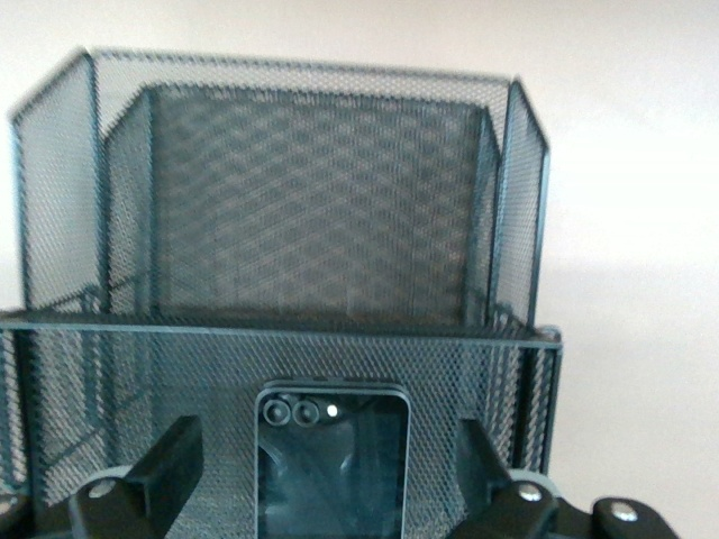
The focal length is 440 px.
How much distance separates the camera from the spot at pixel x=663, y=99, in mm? The spot at pixel x=663, y=99 sits about 320 millimeters away.
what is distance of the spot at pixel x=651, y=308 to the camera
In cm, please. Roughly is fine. Maybe 34 centimeters.
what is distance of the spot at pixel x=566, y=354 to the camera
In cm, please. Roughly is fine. Estimated at 34 centimeters.
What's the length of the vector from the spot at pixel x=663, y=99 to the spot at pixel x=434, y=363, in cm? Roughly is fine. It's about 28 centimeters.
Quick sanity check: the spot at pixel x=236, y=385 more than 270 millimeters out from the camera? Nope.
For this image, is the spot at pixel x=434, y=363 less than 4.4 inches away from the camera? Nope.
